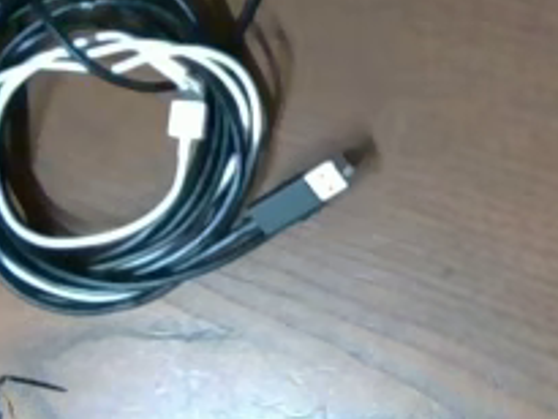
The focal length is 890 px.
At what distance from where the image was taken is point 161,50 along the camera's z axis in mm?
360

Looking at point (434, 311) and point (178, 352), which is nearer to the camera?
point (434, 311)

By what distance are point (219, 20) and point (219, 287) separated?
112 millimetres

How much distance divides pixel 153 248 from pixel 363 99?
10.4cm

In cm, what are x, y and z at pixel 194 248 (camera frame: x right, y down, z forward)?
(-3.2, 1.5, 36.2)

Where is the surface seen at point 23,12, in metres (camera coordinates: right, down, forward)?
(-0.106, -0.084, 0.386)

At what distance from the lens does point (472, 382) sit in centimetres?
34.6

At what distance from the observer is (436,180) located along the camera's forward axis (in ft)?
1.154

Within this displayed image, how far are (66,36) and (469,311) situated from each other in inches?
7.74

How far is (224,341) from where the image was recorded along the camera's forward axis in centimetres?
37.4

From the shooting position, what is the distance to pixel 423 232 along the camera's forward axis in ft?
1.158

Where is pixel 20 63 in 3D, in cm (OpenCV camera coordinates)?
(-10.6, -6.2, 38.6)

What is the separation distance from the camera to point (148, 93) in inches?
15.16

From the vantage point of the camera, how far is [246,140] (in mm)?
356

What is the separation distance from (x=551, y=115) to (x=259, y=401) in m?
0.165

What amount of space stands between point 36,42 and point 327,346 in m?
0.176

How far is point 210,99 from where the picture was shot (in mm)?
359

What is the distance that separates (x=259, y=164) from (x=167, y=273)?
57 mm

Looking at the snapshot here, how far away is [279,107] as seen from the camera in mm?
370
